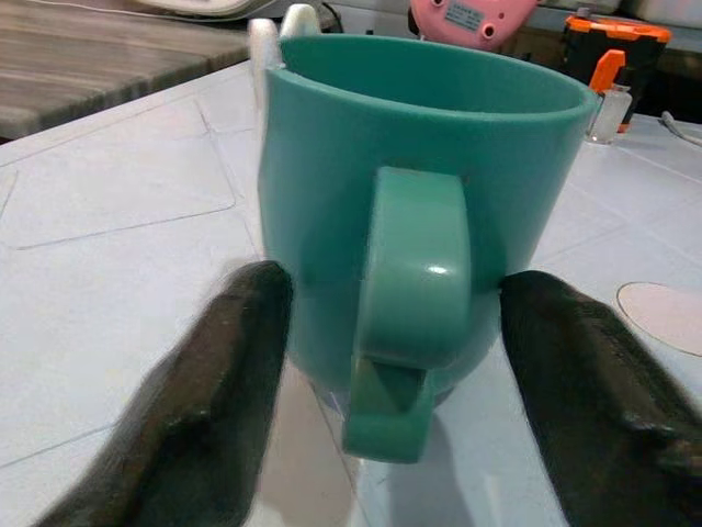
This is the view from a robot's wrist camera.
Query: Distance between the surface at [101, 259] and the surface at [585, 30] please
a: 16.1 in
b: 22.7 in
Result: a
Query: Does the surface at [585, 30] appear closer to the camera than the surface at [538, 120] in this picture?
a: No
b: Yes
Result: a
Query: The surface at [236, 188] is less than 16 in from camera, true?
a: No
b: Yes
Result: b
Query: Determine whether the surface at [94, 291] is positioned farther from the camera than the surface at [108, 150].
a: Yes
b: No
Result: b
